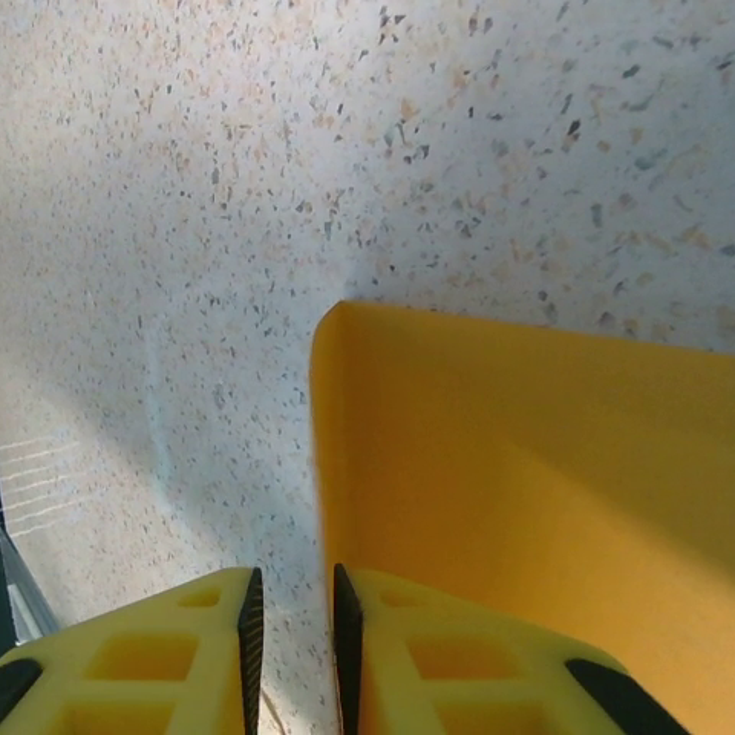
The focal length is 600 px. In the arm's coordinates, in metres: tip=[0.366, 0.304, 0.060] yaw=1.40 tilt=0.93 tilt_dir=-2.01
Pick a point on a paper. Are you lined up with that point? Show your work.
Paper: pixel (533, 507)
Going straight down, the gripper lands at: (487, 507)
Error right in the picture ≈ 0.010 m
Error up in the picture ≈ 0.004 m
Picture right, in the arm's axes = (cos(yaw), sin(yaw)) = (cos(1.40), sin(1.40)) = (0.170, 0.985)
Picture up, in the arm's axes = (-sin(yaw), cos(yaw)) = (-0.985, 0.170)
Move = error right × picture right + error up × picture up = 0.010 × (0.170, 0.985) + 0.004 × (-0.985, 0.170) = (-0.002, 0.011) m
Goal = tip + move = (0.366, 0.304) + (-0.002, 0.011) = (0.364, 0.315) m
Distance to move = √((-0.002)² + 0.011²) = 0.011 m
Lined up (within 0.02 m)? 0.011 < 0.02, so yes
